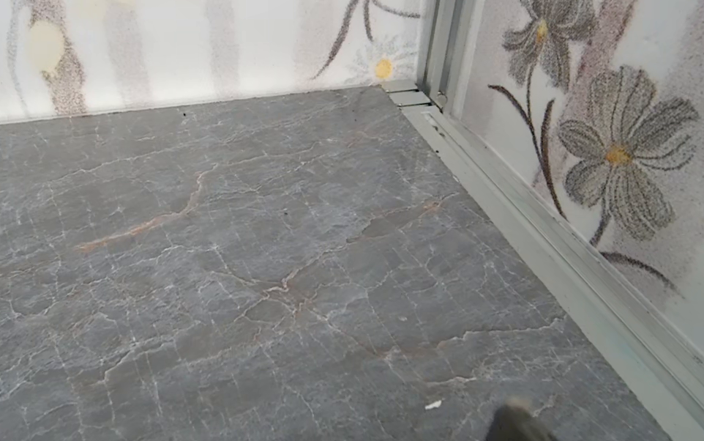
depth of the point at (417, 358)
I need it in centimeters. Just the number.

26.9

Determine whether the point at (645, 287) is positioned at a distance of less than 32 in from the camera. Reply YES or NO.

YES

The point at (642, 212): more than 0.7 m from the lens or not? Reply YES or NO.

NO

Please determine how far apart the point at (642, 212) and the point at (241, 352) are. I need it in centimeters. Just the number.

27.5

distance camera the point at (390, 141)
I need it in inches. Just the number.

16.6

